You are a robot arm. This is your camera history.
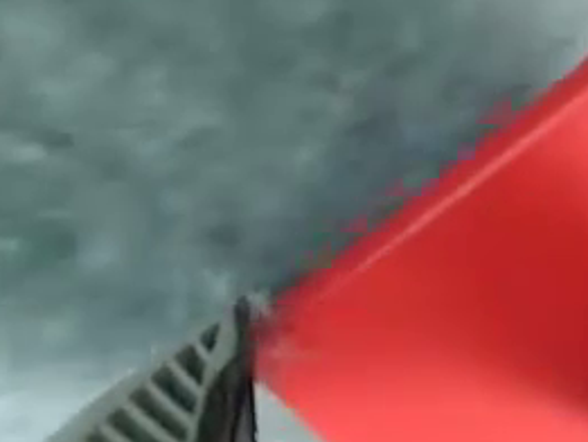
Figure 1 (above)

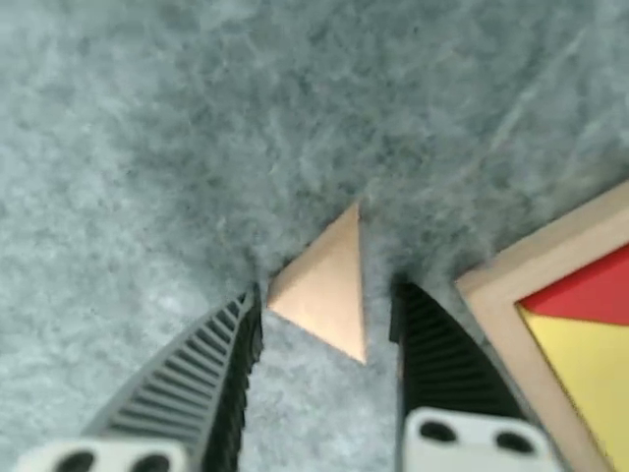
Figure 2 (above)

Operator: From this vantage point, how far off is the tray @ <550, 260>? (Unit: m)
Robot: Approx. 0.112 metres
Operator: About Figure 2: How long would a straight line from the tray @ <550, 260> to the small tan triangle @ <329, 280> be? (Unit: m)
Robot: Approx. 0.056 metres
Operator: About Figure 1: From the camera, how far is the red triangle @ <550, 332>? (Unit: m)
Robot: Approx. 0.114 metres
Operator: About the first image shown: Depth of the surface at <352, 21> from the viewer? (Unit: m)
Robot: Approx. 0.119 metres
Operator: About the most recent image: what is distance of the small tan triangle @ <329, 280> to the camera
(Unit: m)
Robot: Approx. 0.115 metres
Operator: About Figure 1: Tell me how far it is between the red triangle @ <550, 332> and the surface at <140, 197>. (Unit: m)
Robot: Approx. 0.050 metres
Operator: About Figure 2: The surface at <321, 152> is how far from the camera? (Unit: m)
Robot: Approx. 0.107 metres
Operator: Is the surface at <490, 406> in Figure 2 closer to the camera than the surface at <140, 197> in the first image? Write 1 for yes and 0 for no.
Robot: 1
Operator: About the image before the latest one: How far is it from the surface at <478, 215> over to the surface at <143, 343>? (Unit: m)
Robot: Approx. 0.045 metres
